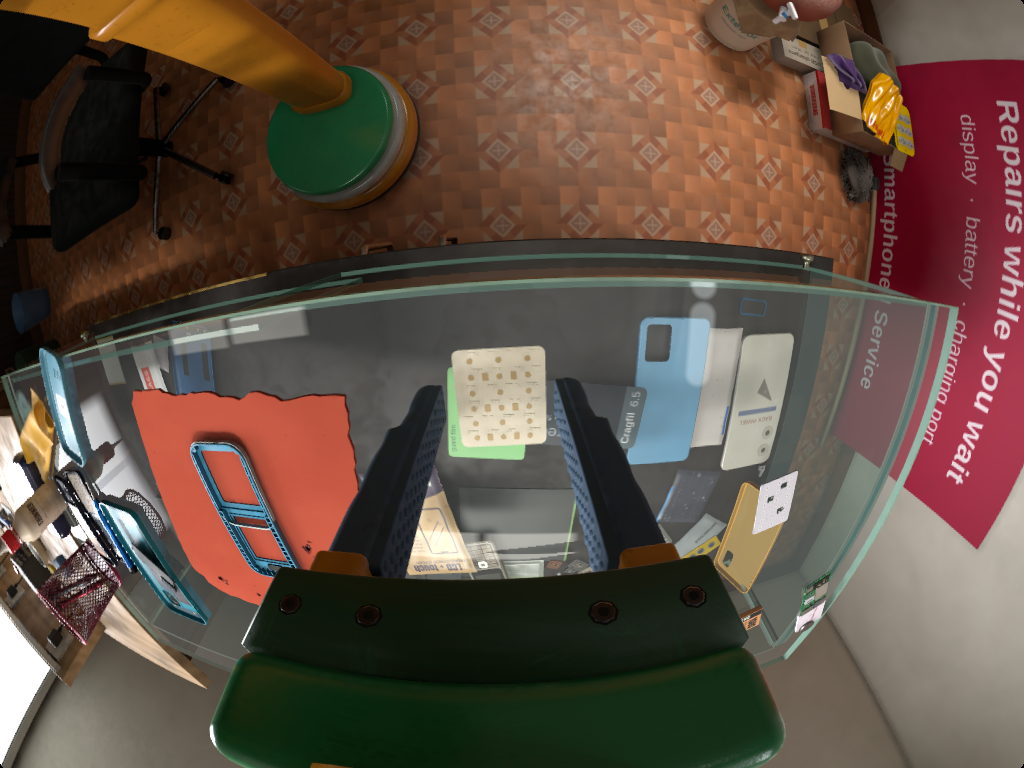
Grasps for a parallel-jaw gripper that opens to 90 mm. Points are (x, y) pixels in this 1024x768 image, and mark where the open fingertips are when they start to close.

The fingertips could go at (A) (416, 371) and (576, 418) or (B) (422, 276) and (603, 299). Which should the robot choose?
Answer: A

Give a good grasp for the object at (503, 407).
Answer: [[441, 376], [560, 372]]

